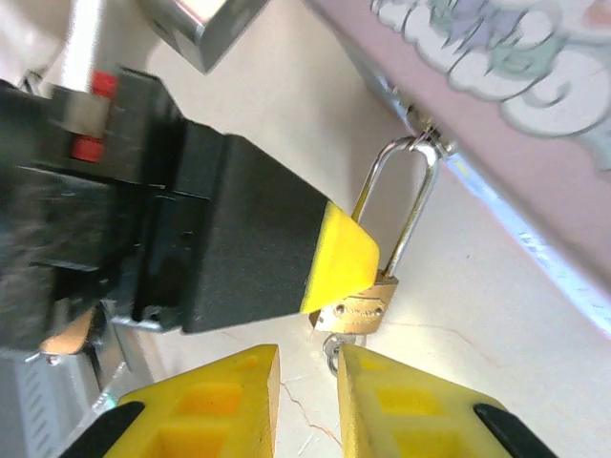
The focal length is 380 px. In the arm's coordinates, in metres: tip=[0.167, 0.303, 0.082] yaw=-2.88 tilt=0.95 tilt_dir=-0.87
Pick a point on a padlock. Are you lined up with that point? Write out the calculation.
Padlock: pixel (359, 314)
Going straight down, the gripper lands at: (398, 365)
Gap right in the picture ~ -0.007 m
Gap up in the picture ~ 0.020 m
Picture right, in the arm's axes = (cos(yaw), sin(yaw)) = (cos(-2.88), sin(-2.88)) = (-0.966, -0.259)
Picture up, in the arm's axes = (-sin(yaw), cos(yaw)) = (0.259, -0.966)
Move = gap right * picture right + gap up * picture up = -0.007 * (-0.966, -0.259) + 0.020 * (0.259, -0.966) = (0.012, -0.018) m
Target = tip + move = (0.167, 0.303) + (0.012, -0.018) = (0.179, 0.285) m
Length of the move = sqrt(0.012**2 + (-0.018)**2) = 0.022 m
Lined up (within 0.02 m)? 0.022 >= 0.02, so no
